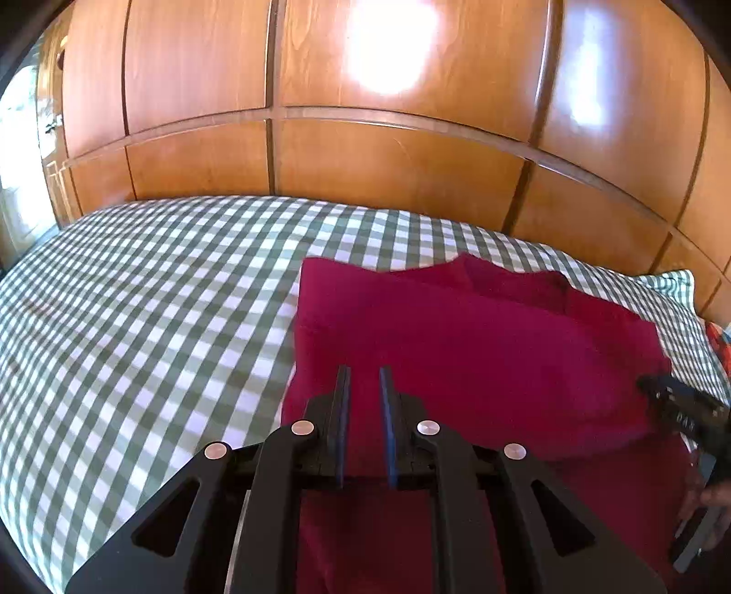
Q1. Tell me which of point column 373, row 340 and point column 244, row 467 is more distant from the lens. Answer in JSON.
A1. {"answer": "point column 373, row 340"}

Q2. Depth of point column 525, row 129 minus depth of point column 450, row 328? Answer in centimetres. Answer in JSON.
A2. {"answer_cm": 11}

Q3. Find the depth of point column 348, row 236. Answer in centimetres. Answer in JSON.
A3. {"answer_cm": 31}

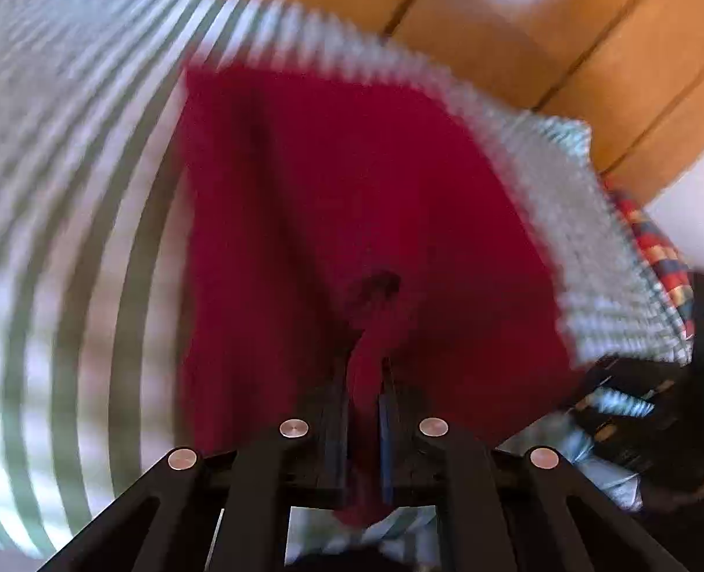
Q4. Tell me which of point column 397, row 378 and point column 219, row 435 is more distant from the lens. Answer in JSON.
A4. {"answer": "point column 219, row 435"}

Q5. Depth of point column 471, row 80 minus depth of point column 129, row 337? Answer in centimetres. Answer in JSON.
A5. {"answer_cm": 46}

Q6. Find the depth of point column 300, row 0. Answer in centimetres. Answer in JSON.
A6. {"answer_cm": 43}

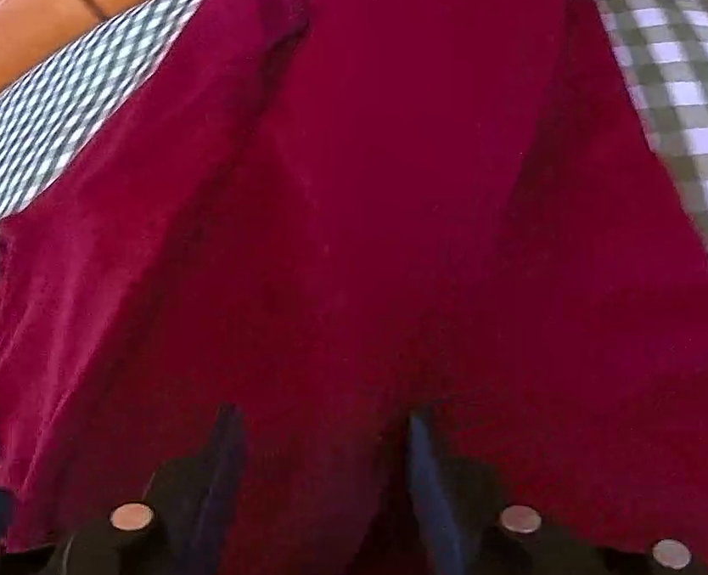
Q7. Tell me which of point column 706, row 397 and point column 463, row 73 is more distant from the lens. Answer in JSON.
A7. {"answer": "point column 463, row 73"}

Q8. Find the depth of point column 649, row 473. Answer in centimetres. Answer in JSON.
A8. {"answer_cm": 12}

